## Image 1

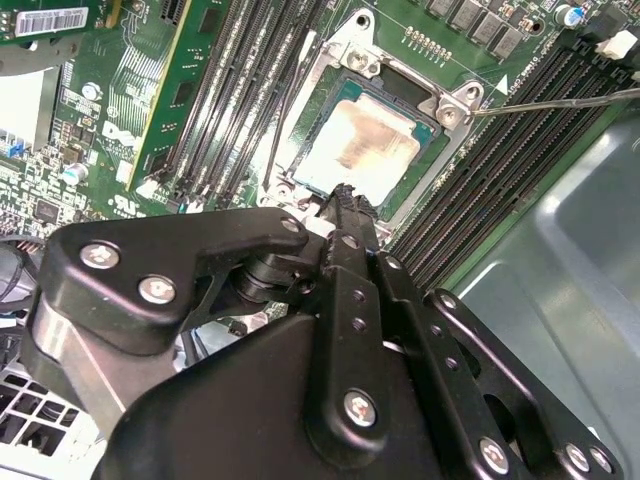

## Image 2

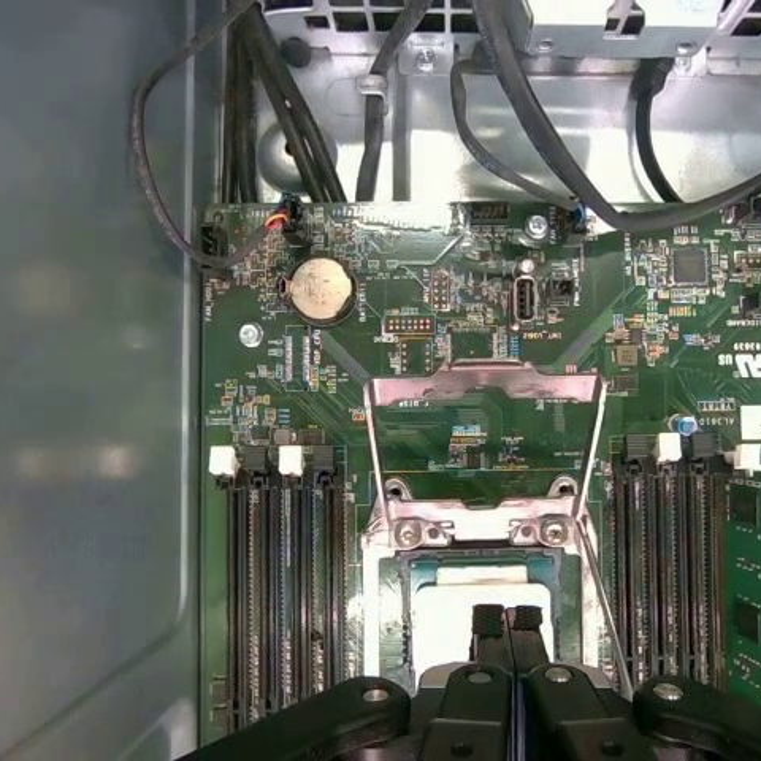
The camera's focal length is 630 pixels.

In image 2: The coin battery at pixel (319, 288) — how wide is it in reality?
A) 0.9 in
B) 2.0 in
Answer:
A)
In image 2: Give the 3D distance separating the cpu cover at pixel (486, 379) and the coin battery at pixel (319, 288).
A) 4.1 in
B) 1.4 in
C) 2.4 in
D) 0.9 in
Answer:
C)
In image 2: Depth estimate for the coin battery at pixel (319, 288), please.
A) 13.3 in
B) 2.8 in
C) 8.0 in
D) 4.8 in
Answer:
C)
